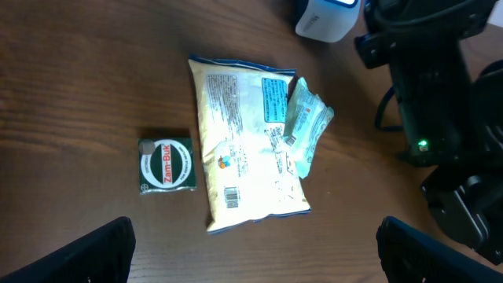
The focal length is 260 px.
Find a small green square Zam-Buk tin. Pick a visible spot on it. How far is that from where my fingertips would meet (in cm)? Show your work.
Where the fingertips would meet: at (251, 232), depth ≈ 9.5 cm
Small green square Zam-Buk tin: at (167, 154), depth ≈ 29.4 cm
Forward = object depth - fingertip depth = 29.4 - 9.5 = 19.9 cm
Right of the fingertips ≈ -9.9 cm
Down from the fingertips ≈ -1.9 cm
Total distance = √(forward² + right² + down²) = √(19.9² + (-9.9)² + (-1.9)²) = 22.3 cm
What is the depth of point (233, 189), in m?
0.303
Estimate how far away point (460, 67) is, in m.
0.205
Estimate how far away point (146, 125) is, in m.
0.315
